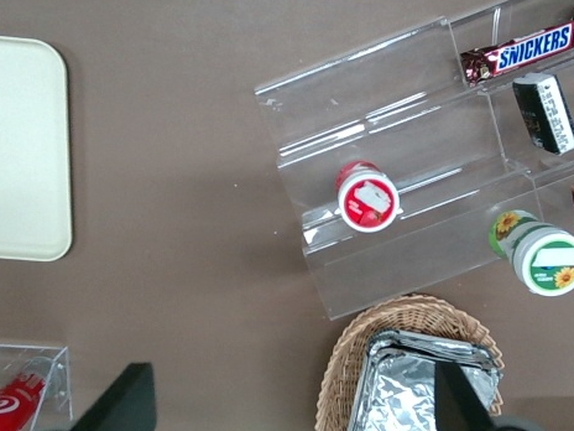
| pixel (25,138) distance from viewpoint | 23.6 inches. |
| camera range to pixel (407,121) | 21.9 inches. |
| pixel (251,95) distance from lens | 22.3 inches. |
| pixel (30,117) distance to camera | 23.3 inches. |
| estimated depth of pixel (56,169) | 23.8 inches. |
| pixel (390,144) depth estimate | 22.3 inches. |
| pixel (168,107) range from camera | 22.7 inches. |
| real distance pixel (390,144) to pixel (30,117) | 16.4 inches. |
